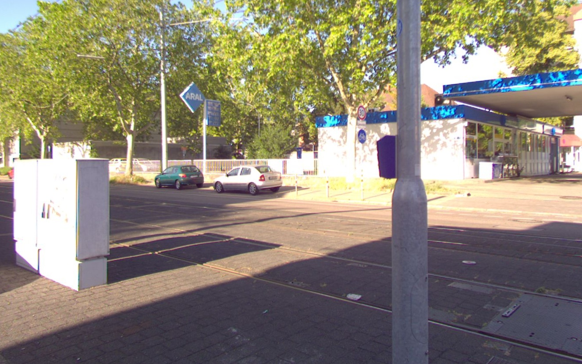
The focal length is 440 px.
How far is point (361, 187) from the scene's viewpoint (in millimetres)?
20732

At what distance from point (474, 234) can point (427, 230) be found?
918 mm

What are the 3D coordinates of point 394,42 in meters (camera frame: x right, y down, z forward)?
(0.45, -0.58, 1.85)

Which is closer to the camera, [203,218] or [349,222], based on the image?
[349,222]

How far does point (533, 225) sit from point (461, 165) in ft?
44.6

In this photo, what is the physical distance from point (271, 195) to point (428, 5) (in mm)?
19654

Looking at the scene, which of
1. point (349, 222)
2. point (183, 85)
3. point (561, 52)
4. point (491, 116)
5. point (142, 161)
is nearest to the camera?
point (349, 222)

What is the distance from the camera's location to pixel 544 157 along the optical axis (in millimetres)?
36640

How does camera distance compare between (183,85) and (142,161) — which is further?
(142,161)

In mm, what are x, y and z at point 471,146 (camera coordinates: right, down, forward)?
(9702, -1853, 23431)

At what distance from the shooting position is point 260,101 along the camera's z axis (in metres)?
54.6

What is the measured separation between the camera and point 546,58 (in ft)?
159

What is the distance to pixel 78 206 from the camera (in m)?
4.70

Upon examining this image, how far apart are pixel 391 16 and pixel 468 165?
2332 cm

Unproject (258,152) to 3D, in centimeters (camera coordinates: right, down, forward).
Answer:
(-272, -242, 3622)

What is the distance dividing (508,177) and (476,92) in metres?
6.25

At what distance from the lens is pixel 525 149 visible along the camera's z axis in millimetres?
32157

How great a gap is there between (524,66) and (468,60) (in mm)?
33472

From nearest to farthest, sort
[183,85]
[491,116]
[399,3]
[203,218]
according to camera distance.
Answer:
[399,3], [203,218], [491,116], [183,85]

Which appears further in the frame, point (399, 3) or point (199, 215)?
point (199, 215)

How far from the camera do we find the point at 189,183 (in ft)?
84.5

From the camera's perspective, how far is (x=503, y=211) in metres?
13.9

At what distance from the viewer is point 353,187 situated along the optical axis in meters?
21.0
